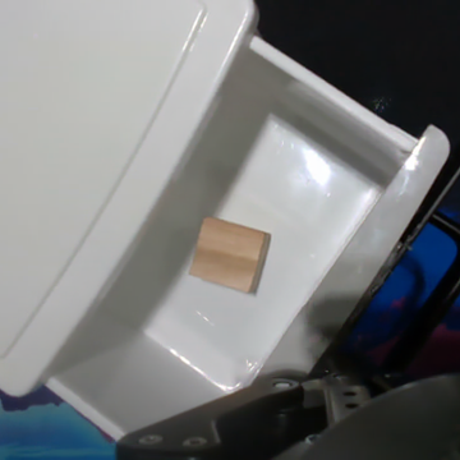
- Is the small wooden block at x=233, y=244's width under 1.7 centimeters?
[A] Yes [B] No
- [B]
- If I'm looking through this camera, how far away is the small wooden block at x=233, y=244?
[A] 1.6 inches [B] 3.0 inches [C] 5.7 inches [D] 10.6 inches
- [D]
